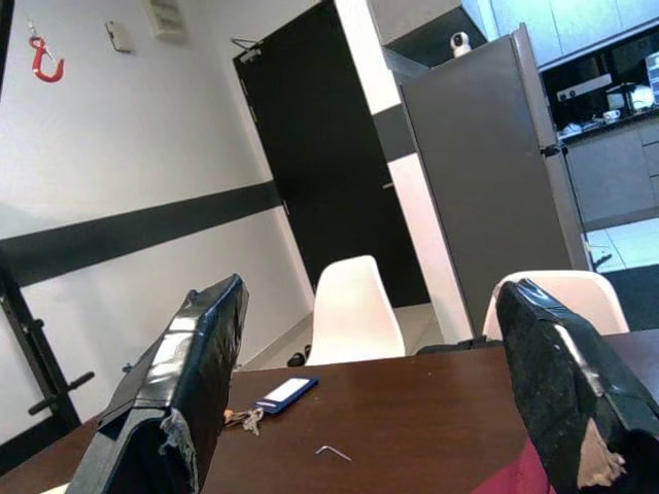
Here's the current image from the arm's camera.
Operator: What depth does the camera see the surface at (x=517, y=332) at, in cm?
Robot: approx. 9.2 centimeters
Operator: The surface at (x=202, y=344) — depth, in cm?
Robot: approx. 7.7 centimeters
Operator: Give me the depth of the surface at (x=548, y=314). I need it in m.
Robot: approx. 0.084 meters
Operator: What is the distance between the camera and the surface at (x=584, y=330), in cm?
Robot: approx. 7.9 centimeters
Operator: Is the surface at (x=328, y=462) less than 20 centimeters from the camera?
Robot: no
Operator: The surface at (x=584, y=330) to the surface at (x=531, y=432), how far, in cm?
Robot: approx. 2.7 centimeters
